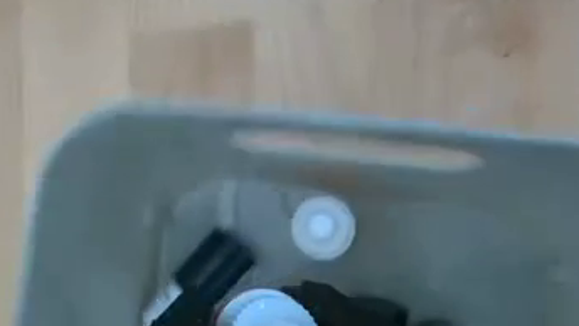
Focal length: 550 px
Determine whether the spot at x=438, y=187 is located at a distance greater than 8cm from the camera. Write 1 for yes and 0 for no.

1

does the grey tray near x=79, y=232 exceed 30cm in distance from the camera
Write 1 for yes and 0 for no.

0

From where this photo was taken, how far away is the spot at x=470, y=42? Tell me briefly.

About 19.6cm from the camera.

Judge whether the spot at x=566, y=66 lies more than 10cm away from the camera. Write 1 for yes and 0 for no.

1

